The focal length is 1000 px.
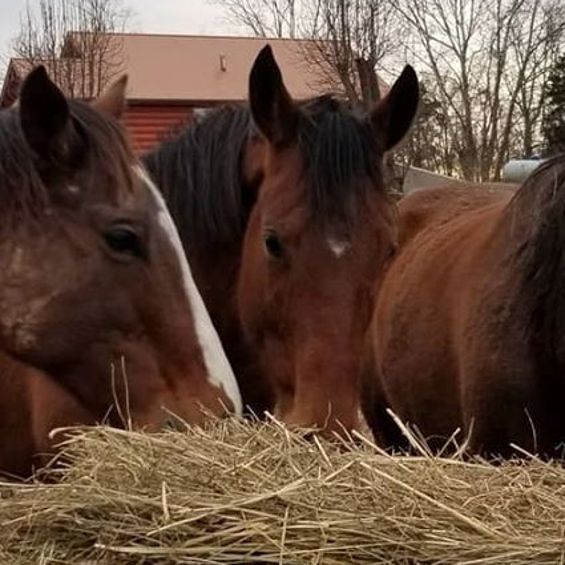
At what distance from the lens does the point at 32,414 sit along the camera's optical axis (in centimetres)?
368

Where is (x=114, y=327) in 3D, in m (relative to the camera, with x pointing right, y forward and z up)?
(-0.42, 2.50, -0.11)

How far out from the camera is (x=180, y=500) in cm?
170

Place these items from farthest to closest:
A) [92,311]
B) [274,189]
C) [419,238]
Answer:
[419,238], [274,189], [92,311]

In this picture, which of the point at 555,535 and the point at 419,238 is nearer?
the point at 555,535

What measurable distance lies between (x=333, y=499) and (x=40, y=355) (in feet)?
3.51

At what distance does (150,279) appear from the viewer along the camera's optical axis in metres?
2.53

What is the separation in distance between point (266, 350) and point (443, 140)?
25946 mm

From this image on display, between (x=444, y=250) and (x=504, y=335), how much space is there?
4.52ft

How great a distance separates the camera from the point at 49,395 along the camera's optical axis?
10.9ft

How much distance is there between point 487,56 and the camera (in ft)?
96.2

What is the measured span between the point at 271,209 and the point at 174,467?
1.62 m

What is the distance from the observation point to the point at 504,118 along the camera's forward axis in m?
29.1

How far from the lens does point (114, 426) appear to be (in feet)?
8.37

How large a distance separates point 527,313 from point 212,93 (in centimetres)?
3206

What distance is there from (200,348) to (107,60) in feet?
80.5

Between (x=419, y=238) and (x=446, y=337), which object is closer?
(x=446, y=337)

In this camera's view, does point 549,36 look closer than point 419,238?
No

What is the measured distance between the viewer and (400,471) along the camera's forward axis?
183cm

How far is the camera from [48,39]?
24956 mm

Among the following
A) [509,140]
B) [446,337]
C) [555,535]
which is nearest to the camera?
[555,535]

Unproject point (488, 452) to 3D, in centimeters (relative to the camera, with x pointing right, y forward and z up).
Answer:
(79, 392, -66)

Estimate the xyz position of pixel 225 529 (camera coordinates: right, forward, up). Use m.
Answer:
(-0.09, 1.65, -0.41)
